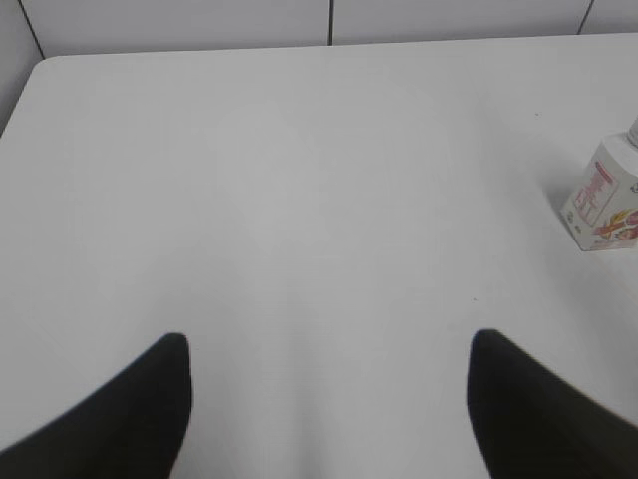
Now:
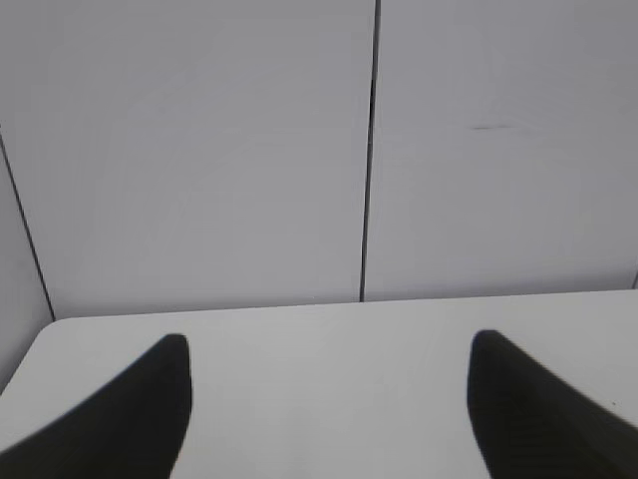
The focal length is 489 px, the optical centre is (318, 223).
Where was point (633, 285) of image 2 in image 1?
[579, 31]
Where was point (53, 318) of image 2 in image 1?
[42, 56]
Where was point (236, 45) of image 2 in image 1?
out of view
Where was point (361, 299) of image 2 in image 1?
[329, 43]
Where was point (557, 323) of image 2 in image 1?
[502, 59]
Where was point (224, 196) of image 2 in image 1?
out of view
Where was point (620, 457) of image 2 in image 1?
on the gripper
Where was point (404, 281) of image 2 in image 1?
[370, 24]
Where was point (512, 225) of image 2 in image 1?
out of view
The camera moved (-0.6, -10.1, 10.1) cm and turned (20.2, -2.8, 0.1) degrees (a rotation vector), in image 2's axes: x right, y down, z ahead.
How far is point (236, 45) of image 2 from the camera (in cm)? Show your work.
In image 1: out of view, so can't triangulate
Estimated depth ~ 49.8 cm
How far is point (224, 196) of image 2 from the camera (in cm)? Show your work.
In image 1: out of view, so can't triangulate
Estimated depth ~ 57.9 cm
